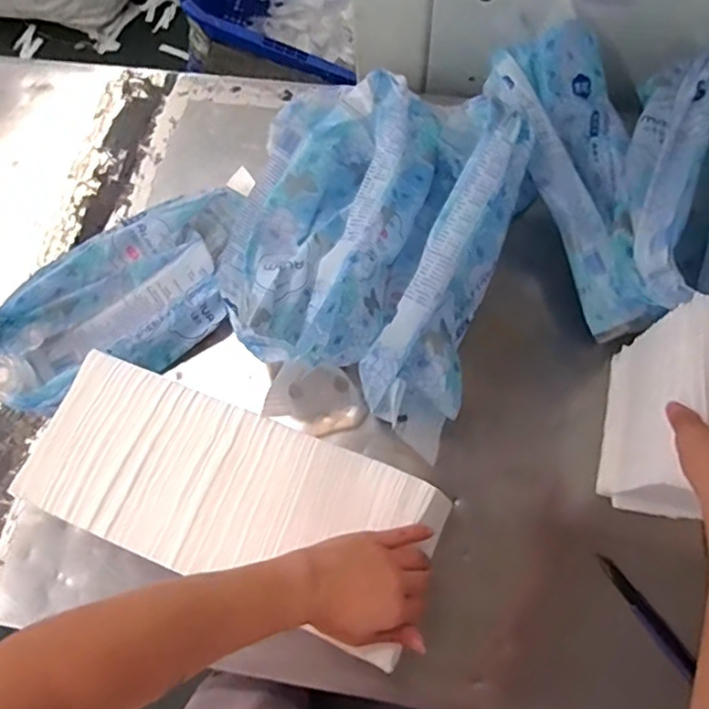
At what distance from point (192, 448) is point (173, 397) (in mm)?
55

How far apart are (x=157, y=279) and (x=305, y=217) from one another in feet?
0.634

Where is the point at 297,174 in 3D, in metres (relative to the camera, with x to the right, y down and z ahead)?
(-0.065, -0.205, 0.659)

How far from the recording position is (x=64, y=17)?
1815 millimetres

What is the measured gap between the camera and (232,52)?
4.261ft

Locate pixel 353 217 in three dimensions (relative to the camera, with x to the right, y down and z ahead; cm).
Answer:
(-0.1, -13.4, 57.1)

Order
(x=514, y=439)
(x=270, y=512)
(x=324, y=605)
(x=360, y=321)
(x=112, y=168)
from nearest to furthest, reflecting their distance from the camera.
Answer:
(x=324, y=605) < (x=270, y=512) < (x=360, y=321) < (x=514, y=439) < (x=112, y=168)

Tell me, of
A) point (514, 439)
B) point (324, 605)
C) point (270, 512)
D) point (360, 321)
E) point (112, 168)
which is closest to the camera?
point (324, 605)

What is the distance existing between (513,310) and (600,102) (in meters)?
0.251

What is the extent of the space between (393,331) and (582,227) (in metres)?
0.229

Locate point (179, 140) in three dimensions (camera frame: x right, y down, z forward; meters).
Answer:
(-0.239, -0.292, 0.787)

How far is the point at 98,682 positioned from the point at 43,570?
35.2cm

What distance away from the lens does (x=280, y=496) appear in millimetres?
544

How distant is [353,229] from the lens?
566 mm

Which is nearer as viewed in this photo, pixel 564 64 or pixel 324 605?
pixel 324 605

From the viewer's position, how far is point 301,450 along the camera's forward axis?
21.86 inches

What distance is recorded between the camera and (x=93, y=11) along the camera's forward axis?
5.891 feet

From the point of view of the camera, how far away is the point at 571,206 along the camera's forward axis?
59.6cm

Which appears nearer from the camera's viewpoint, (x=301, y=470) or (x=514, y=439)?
(x=301, y=470)

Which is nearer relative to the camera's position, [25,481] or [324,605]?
[324,605]

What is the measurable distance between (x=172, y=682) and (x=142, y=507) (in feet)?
0.670

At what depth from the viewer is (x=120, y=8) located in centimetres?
183.7

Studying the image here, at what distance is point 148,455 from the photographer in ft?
1.849
